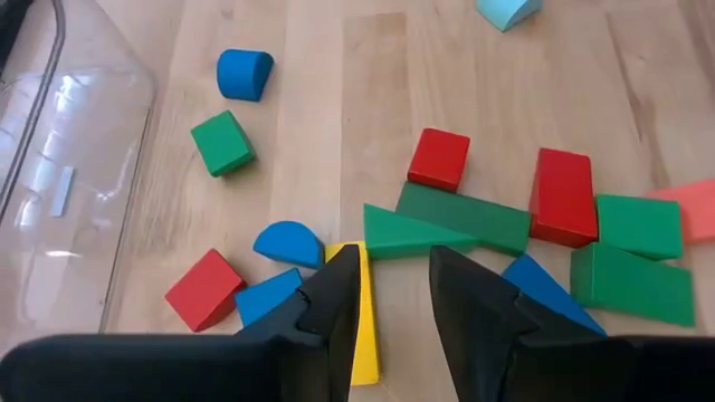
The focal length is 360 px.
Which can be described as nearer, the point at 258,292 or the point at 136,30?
the point at 258,292

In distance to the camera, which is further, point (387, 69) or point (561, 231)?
point (387, 69)

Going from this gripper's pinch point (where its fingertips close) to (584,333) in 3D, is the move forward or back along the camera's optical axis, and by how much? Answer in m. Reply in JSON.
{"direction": "back", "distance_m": 0.050}

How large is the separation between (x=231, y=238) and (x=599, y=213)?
0.704 feet

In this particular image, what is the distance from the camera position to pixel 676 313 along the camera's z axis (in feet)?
0.582

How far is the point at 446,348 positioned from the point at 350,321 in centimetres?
2.7

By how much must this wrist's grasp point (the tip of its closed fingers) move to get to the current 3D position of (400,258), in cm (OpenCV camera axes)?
(1.3, 1.3, 10.2)

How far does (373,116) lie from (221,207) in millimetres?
120

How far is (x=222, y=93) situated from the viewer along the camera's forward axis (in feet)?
0.872

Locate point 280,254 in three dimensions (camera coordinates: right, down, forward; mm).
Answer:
(-43, 27, 195)

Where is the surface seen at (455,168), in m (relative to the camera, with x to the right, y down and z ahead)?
(0.054, -0.021, 0.206)

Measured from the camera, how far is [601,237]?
186 millimetres

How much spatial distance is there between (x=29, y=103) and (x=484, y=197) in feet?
1.192

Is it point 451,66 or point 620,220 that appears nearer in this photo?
point 620,220

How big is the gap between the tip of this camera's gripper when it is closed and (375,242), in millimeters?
82

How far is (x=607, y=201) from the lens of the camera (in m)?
0.191

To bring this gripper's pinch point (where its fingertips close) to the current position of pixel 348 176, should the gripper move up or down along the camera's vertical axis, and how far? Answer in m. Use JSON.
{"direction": "up", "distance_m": 0.037}

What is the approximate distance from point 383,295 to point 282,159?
11.4 cm

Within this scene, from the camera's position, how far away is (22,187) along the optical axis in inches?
7.07

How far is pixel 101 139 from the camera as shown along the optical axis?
0.272 m

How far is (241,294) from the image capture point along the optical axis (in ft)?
0.646

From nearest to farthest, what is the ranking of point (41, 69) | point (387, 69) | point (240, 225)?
1. point (240, 225)
2. point (387, 69)
3. point (41, 69)

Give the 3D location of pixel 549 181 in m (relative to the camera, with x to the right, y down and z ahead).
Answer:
(0.107, -0.013, 0.204)

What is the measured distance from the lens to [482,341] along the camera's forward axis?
71mm

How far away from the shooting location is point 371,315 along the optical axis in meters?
0.192

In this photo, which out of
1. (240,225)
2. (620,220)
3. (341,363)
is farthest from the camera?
(240,225)

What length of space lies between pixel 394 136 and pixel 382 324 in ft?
0.393
